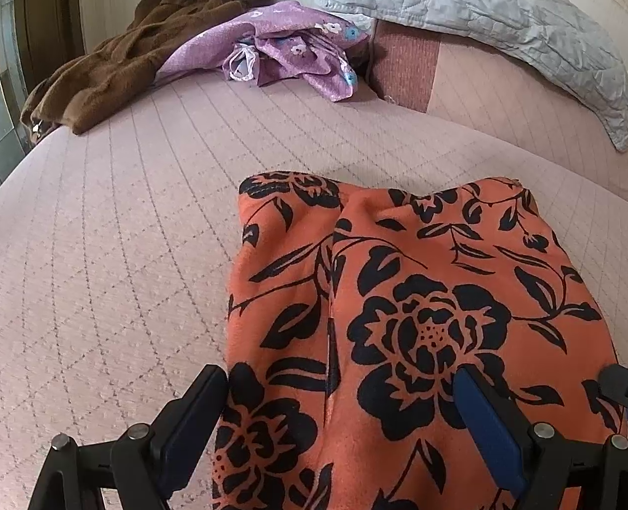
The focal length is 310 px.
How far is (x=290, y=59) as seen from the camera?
0.34 metres

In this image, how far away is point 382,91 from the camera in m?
0.46

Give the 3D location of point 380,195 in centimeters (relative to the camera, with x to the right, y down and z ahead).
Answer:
(3.9, -3.6, 17.9)

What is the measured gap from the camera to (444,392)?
0.09 m

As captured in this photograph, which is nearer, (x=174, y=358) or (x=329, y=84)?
(x=174, y=358)

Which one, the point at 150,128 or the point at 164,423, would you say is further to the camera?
the point at 150,128

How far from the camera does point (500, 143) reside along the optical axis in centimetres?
41.6

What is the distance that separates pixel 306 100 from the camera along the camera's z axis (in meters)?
0.37

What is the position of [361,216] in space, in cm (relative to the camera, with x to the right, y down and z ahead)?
(2.5, -2.1, 16.0)

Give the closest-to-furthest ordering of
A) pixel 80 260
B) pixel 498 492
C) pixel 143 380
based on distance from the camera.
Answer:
pixel 498 492, pixel 143 380, pixel 80 260

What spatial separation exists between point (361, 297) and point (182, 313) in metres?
0.11

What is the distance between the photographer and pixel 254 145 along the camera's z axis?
29.3 cm

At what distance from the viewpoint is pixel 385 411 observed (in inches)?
3.43

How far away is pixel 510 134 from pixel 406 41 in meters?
0.25

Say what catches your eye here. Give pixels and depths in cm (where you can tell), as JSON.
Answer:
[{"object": "fuzzy cloth", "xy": [141, 57], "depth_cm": 33.1}, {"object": "quilted pillow", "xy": [479, 8]}, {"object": "crumpled purple cloth", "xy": [285, 47], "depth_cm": 33.3}]

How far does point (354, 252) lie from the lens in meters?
0.14

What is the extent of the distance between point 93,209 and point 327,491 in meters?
0.28

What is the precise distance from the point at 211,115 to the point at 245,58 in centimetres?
10.4
